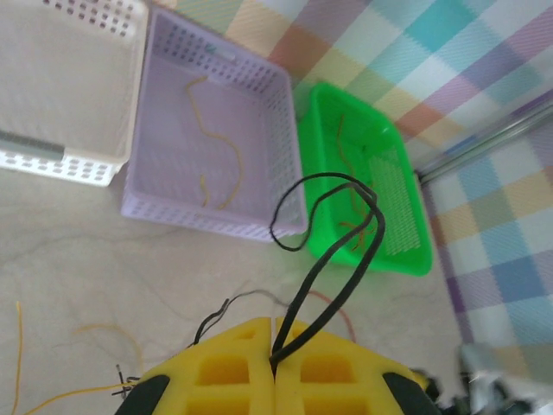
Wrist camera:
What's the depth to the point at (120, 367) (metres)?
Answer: about 0.366 m
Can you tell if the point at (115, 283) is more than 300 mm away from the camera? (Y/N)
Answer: Y
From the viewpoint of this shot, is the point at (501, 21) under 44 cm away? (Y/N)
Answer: N
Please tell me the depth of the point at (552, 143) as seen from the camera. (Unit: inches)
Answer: about 29.5 in
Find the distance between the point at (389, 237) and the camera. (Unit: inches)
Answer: about 27.3 in
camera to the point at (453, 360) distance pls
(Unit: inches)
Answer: about 27.2 in
